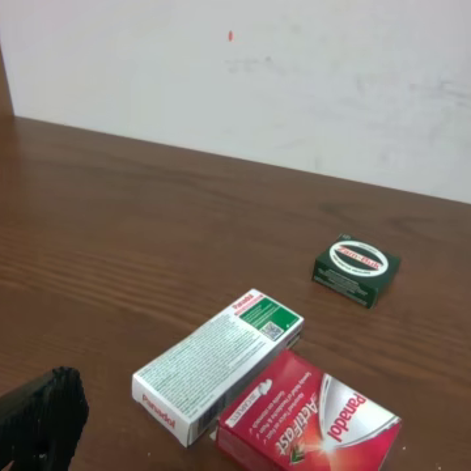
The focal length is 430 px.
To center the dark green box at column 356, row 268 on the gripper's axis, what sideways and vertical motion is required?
Right by 2.8 in and down by 4.8 in.
